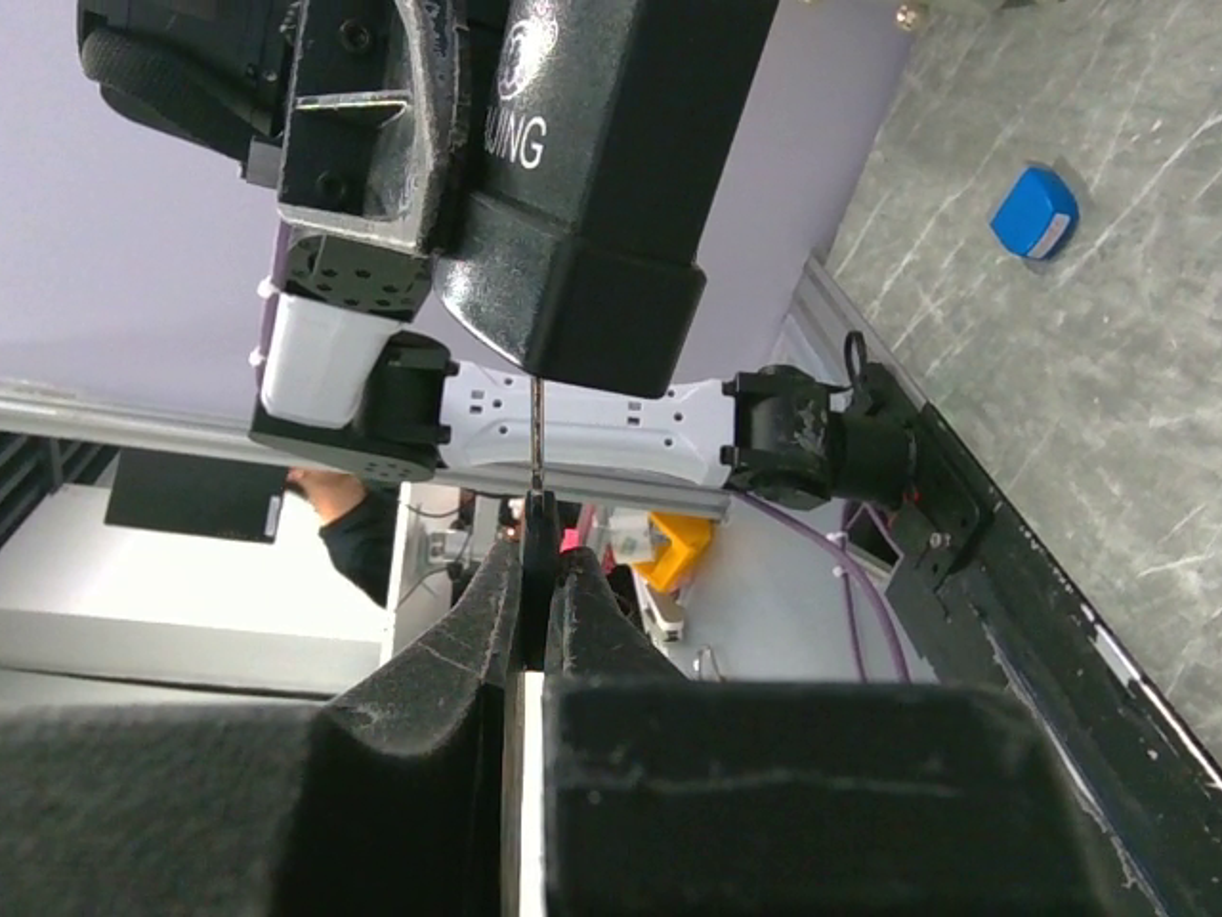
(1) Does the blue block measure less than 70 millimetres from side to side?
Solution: Yes
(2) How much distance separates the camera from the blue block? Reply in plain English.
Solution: 487 millimetres or so.
